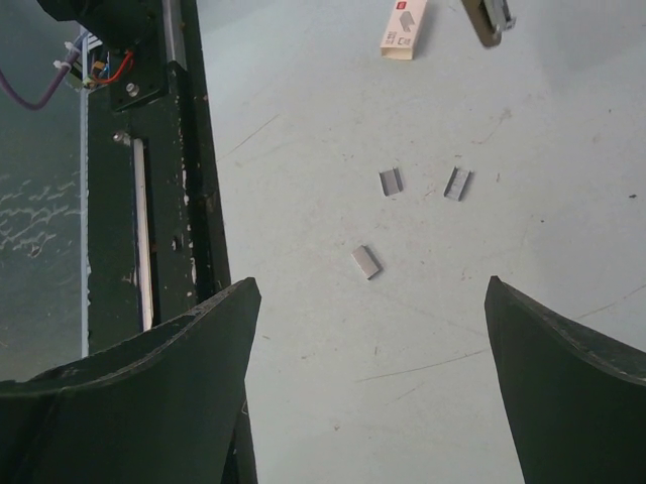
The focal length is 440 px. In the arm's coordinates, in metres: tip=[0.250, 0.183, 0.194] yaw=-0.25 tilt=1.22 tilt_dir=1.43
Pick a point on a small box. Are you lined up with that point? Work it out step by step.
Small box: pixel (405, 32)
Spot straight below the gripper: (439, 340)
Error right in the picture ≈ -0.016 m
Error up in the picture ≈ 0.265 m
Picture right, in the arm's axes = (cos(yaw), sin(yaw)) = (cos(-0.25), sin(-0.25)) = (0.969, -0.247)
Picture up, in the arm's axes = (-sin(yaw), cos(yaw)) = (0.247, 0.969)
Move = error right × picture right + error up × picture up = -0.016 × (0.969, -0.247) + 0.265 × (0.247, 0.969) = (0.050, 0.261) m
Goal = tip + move = (0.250, 0.183) + (0.050, 0.261) = (0.300, 0.444) m
Distance to move = √(0.050² + 0.261²) = 0.266 m
Lined up (within 0.02 m)? 0.266 ≥ 0.02, so no
